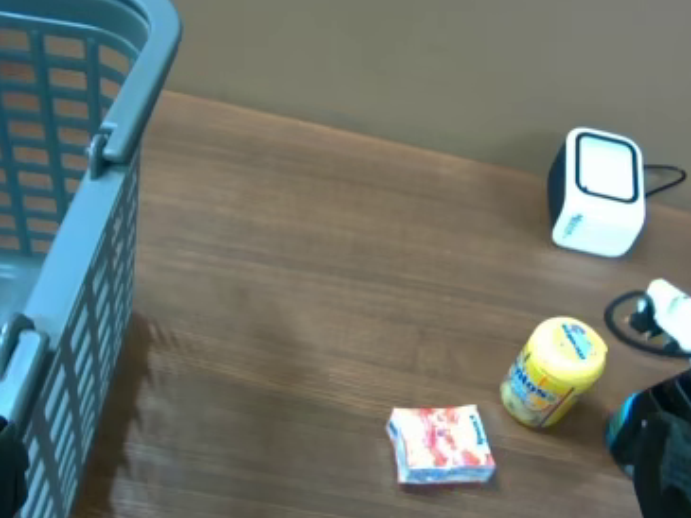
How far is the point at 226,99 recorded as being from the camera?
77.9 centimetres

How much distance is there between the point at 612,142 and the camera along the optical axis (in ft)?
2.266

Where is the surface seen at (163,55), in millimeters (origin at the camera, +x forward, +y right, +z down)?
(314, -95, -107)

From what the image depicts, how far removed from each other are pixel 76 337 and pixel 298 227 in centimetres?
35.6

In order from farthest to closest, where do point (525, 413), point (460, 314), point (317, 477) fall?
point (460, 314)
point (525, 413)
point (317, 477)

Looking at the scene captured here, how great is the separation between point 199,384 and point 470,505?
231mm

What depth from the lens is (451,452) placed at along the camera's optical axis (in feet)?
1.529

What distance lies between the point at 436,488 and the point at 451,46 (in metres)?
0.470

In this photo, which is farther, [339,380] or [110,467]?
[339,380]

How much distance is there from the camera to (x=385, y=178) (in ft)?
2.358

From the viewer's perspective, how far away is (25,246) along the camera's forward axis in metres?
0.499

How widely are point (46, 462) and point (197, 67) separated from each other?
57.5 centimetres

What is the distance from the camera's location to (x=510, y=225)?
2.296 ft

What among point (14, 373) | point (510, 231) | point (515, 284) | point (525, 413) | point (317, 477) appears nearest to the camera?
point (14, 373)

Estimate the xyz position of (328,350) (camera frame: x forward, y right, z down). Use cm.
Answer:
(54.5, -1.5, 8.0)

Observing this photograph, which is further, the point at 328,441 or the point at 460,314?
the point at 460,314

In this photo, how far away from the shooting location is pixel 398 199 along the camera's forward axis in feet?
2.286

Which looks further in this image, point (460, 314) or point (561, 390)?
point (460, 314)

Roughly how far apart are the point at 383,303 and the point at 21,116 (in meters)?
0.346

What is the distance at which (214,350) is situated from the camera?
524 mm

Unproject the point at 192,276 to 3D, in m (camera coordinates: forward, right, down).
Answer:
(0.572, -0.144, 0.016)

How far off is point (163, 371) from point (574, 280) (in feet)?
1.403

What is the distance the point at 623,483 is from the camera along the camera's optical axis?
0.511 metres
